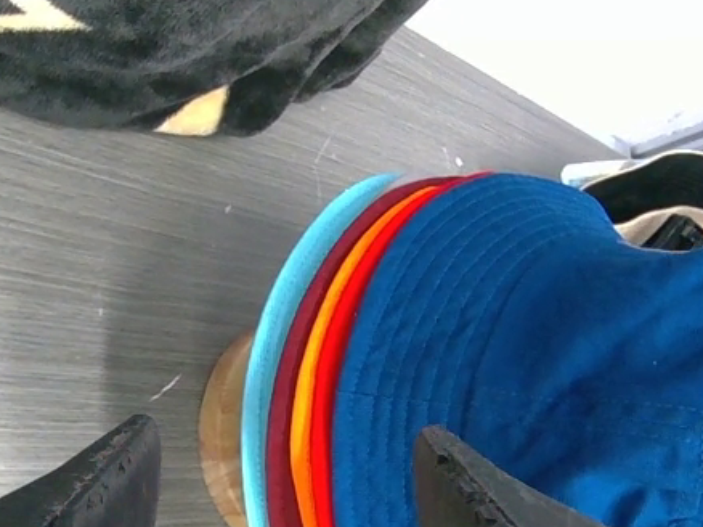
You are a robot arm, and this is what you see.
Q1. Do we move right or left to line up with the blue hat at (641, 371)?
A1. right

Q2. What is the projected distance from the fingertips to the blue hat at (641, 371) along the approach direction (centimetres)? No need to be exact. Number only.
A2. 5

